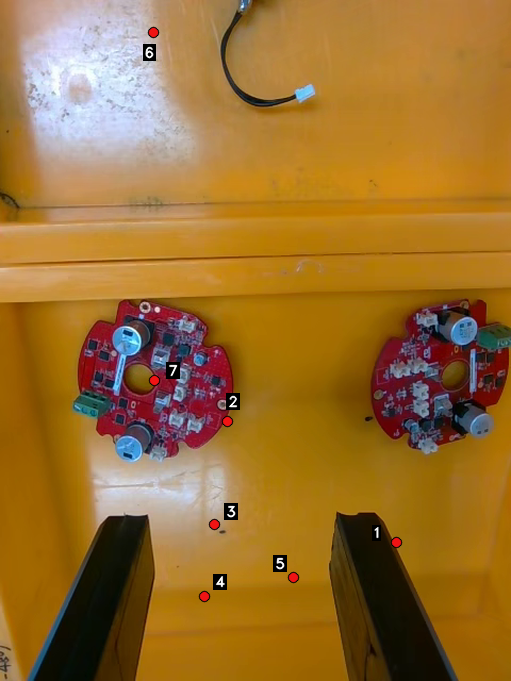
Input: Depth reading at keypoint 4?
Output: ~11.9in
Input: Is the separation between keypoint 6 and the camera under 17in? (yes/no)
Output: yes
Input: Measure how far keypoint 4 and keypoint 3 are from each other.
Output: ~2.6in
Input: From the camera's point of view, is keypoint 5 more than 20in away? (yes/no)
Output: no
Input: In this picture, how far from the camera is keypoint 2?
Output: ~10.2in
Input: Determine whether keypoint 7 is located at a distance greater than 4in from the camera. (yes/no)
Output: yes
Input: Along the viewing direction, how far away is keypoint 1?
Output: ~11.6in
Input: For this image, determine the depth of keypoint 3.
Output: ~11.1in
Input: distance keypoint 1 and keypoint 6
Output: ~13.5in
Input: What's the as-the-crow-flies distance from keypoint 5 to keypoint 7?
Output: ~7.2in
